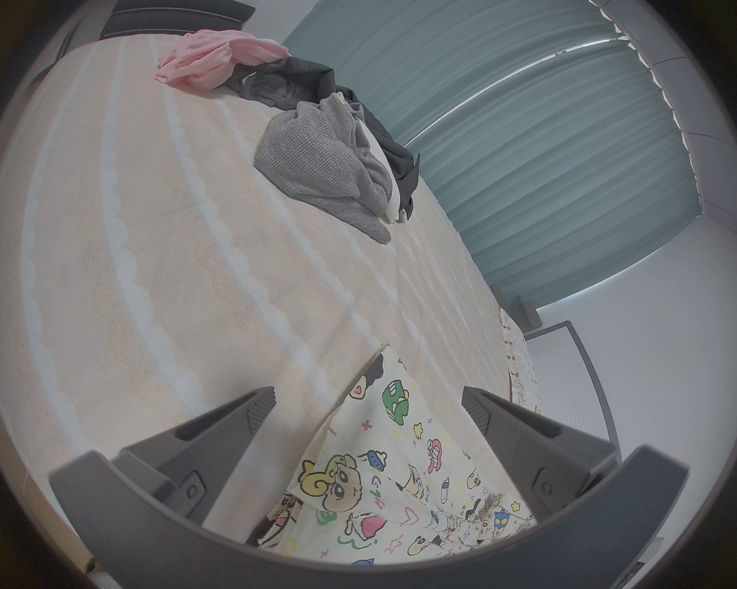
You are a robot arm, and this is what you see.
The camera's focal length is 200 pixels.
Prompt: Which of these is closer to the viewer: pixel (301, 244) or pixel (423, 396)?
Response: Pixel (301, 244)

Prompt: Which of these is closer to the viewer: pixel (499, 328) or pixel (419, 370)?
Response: Pixel (419, 370)

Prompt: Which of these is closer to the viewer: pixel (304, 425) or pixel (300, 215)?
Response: Pixel (304, 425)

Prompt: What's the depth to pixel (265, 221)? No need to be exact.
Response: 175 millimetres

